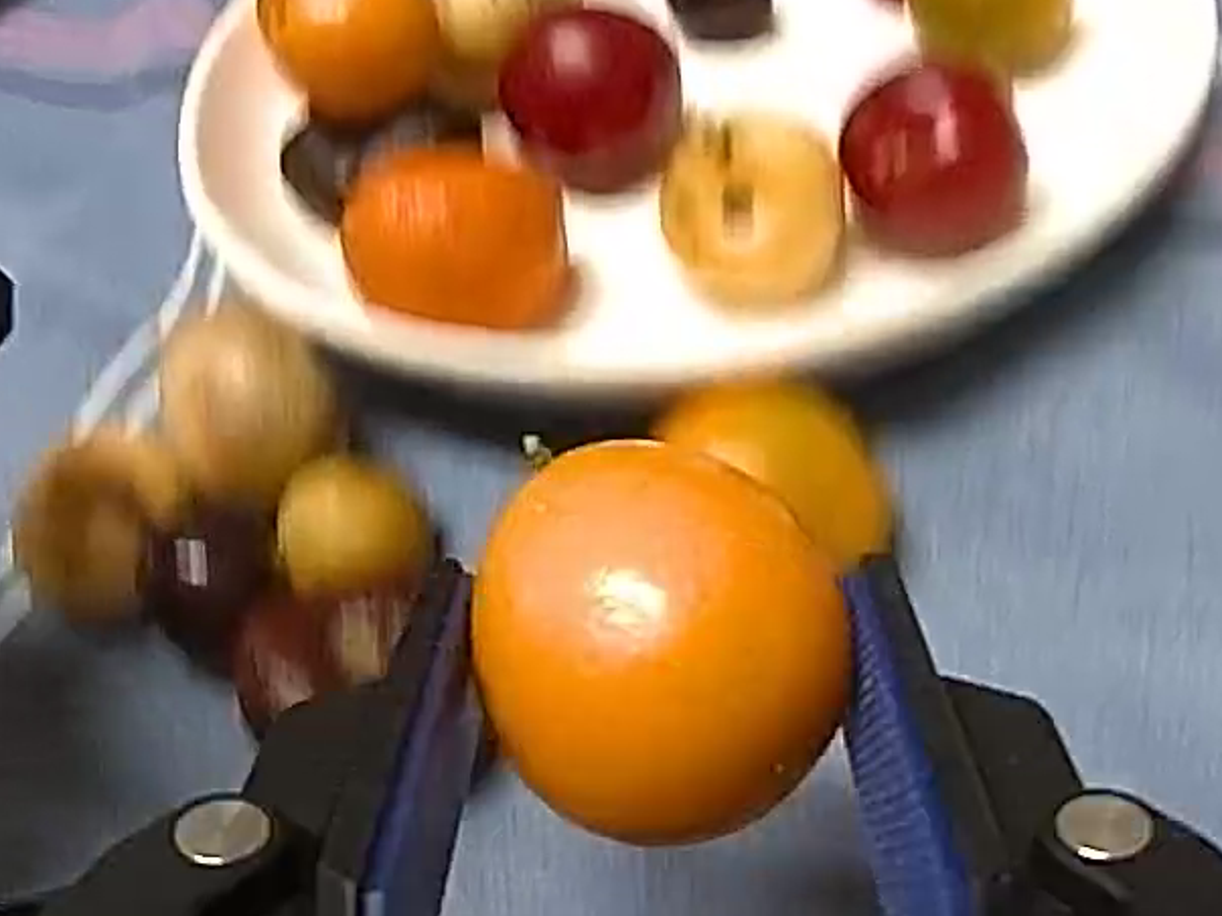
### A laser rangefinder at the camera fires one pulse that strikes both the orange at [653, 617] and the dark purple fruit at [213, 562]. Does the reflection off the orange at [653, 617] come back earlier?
Yes

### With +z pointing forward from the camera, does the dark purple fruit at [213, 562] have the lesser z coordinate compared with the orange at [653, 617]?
No

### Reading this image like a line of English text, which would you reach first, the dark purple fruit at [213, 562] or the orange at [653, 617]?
The dark purple fruit

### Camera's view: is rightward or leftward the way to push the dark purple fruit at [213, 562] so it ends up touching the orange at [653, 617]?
Rightward

